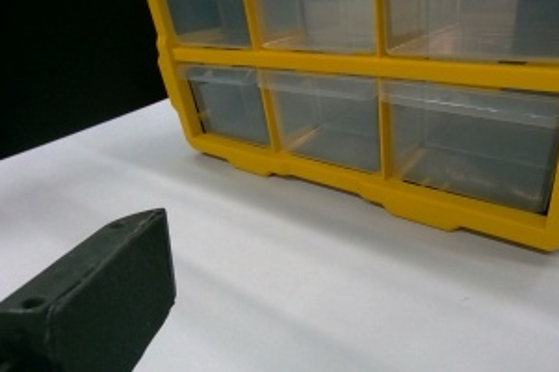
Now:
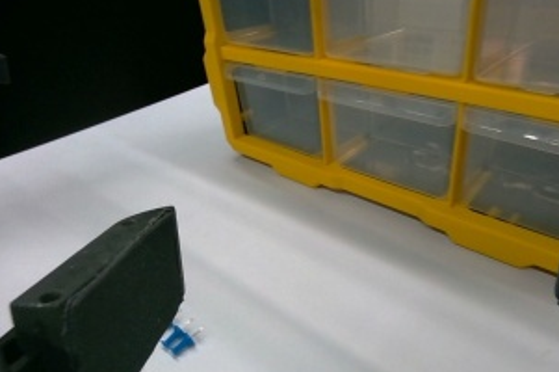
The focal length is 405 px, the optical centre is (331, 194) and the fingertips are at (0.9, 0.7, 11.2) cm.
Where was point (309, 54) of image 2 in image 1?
[248, 48]
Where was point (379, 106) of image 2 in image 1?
[311, 89]
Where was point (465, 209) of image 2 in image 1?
[399, 181]
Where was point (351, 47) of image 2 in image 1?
[288, 39]
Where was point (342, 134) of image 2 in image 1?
[290, 124]
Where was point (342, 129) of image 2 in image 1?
[289, 119]
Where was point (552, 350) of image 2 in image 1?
[469, 299]
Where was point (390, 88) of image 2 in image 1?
[319, 70]
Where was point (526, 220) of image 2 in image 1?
[455, 186]
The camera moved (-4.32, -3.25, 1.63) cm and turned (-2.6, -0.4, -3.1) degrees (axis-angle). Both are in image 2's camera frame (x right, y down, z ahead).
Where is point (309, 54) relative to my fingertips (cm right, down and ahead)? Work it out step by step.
Match in image 1: (248, 48)
Lens distortion: small
With the camera's turn undone = (248, 48) rotated by (2.6, 0.4, 3.1) degrees = (258, 23)
Parallax in x = 258 - 309 = -51 px
Pixels from centre = 258 - 331 = -73 px
Depth = (focal length · move right - pixels from centre · move ahead) / parallax = (405 · (-4.32) - (-73) · 1.63) / (-51) = (-1749.6 - (-118.99)) / (-51) = -1630.61 / (-51) = 32.0 cm
Right of the camera = (x - centre x) · depth / focal length = (309 - 331) · 32.0 / 405 = -1.7 cm
Down from the camera = (y - centre y) · depth / focal length = (54 - 194) · 32.0 / 405 = -11.1 cm
From the fingertips = (right, down, depth) - fingertips = (-1.7, -11.1, 32.0) - (0.9, 0.7, 11.2) = (-2.6, -11.8, 20.8) cm
Would the fingertips close on that exact spot? no
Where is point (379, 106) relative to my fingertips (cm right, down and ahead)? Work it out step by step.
Match in image 1: (311, 89)
Lens distortion: small
With the camera's turn undone = (311, 89) rotated by (2.6, 0.4, 3.1) degrees = (320, 68)
Parallax in x = 320 - 379 = -59 px
Pixels from centre = 320 - 331 = -11 px
Depth = (focal length · move right - pixels from centre · move ahead) / parallax = (405 · (-4.32) - (-11) · 1.63) / (-59) = (-1749.6 - (-17.93)) / (-59) = -1731.67 / (-59) = 29.4 cm
Right of the camera = (x - centre x) · depth / focal length = (379 - 331) · 29.4 / 405 = 3.5 cm
Down from the camera = (y - centre y) · depth / focal length = (106 - 194) · 29.4 / 405 = -6.4 cm
From the fingertips = (right, down, depth) - fingertips = (3.5, -6.4, 29.4) - (0.9, 0.7, 11.2) = (2.6, -7.1, 18.2) cm
Would the fingertips close on that exact spot? no
